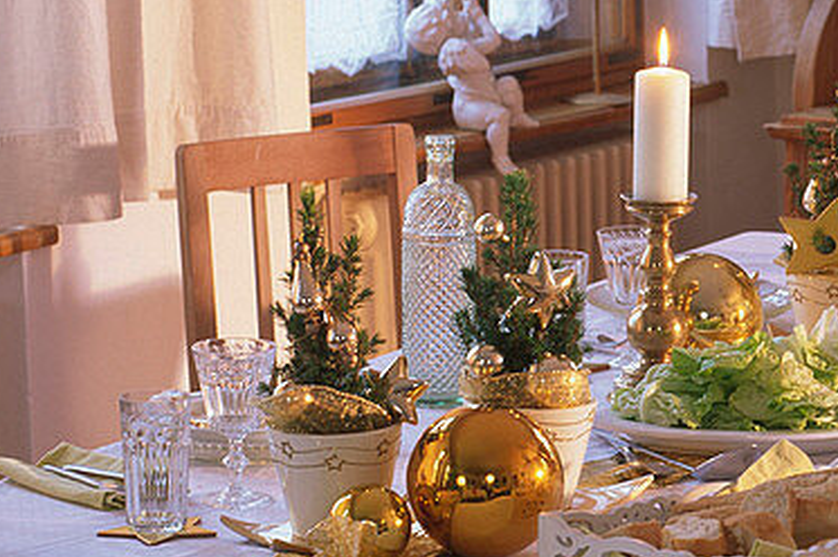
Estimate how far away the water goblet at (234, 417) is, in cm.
241.2
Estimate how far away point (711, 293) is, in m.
2.623
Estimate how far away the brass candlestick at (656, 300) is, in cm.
256.4
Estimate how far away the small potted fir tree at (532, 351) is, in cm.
227.9
